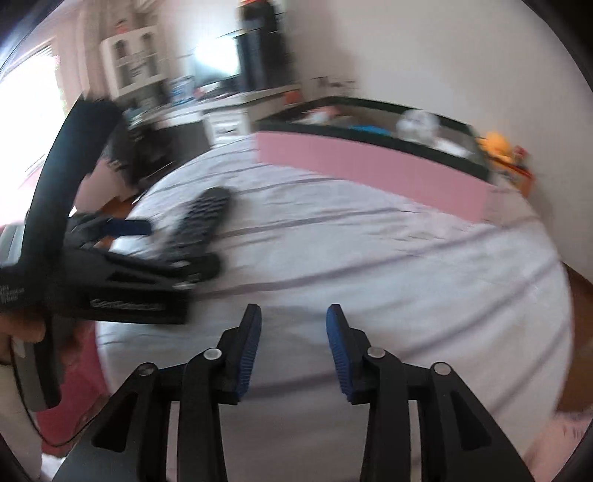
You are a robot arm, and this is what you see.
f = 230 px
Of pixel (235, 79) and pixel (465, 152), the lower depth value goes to pixel (465, 152).
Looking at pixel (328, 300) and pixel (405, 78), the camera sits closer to pixel (328, 300).
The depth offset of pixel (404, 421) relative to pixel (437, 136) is -7 in.
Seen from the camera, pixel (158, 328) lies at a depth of 5 in.
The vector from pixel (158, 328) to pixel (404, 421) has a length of 6 in.
